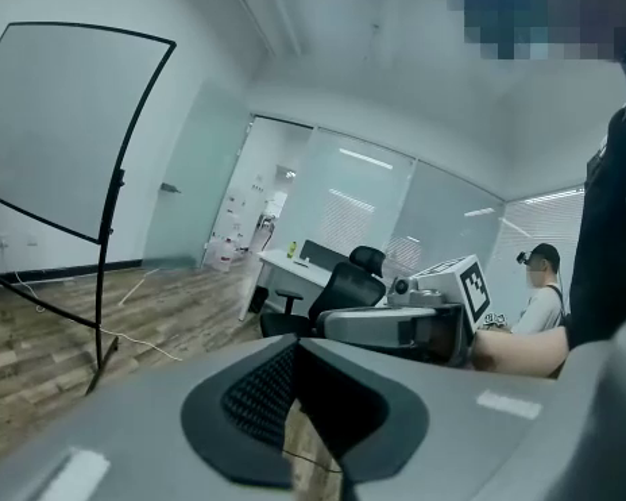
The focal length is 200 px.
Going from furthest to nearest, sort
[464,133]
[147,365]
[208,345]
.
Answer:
[464,133] > [208,345] > [147,365]

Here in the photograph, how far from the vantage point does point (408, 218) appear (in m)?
2.429

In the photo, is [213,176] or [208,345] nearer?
[208,345]

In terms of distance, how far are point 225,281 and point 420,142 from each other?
3373 mm

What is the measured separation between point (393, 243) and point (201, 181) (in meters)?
2.681

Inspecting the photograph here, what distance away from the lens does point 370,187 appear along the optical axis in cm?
248.5

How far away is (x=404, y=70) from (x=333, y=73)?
3.249ft

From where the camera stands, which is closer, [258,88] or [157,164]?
[157,164]

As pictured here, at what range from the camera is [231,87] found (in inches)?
86.77

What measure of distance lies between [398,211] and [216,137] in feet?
8.556

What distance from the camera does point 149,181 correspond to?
1.834 m

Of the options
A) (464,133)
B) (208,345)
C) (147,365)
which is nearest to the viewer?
(147,365)

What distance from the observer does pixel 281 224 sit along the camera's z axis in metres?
2.669

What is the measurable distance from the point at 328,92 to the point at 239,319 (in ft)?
10.507

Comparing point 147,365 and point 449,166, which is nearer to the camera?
point 147,365

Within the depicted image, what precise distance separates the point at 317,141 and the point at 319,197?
0.795 meters

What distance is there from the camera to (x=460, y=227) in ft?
7.552

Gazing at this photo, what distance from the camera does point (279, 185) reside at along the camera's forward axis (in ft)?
9.849

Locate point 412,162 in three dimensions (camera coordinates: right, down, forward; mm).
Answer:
(1286, -1112, 2370)

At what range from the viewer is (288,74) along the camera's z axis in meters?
2.457

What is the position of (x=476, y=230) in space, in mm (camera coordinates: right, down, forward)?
(2112, -240, 2255)

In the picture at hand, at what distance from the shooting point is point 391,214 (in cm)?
246.6

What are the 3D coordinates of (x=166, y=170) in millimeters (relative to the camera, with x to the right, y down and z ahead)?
(-1729, -944, 1971)
